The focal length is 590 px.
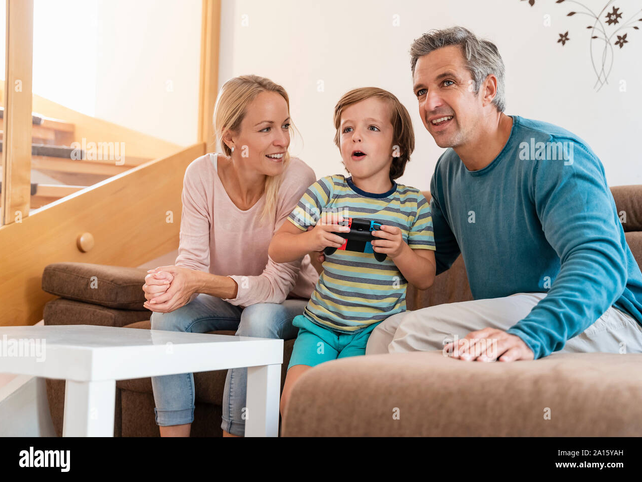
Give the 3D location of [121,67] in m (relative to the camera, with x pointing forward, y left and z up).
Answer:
(2.72, 0.93, 0.80)

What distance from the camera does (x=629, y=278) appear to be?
4.10ft

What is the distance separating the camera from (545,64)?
7.28ft

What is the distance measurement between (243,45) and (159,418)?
2.22 metres

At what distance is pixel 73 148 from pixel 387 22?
1473 millimetres

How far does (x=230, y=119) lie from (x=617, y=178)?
137cm

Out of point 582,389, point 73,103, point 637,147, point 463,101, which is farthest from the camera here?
point 73,103

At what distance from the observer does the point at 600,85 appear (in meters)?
2.11

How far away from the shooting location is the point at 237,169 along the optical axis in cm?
173

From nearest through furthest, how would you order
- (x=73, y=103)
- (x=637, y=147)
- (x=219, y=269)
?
(x=219, y=269), (x=637, y=147), (x=73, y=103)

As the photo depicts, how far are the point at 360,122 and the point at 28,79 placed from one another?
1.45m

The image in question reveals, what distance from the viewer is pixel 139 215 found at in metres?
2.71

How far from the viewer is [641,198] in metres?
1.70

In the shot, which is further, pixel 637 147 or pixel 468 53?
pixel 637 147

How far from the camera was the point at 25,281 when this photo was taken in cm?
213

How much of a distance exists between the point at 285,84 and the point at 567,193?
204cm

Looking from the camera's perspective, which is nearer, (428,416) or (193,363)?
(428,416)

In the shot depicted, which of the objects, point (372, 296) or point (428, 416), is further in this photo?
point (372, 296)

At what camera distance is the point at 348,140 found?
1432 mm

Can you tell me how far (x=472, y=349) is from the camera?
0.83 metres

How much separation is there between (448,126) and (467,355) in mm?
698

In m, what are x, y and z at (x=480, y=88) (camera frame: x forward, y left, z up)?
(1.39, -0.38, 0.36)

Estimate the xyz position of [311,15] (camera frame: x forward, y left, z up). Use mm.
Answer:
(2859, 47, 1097)
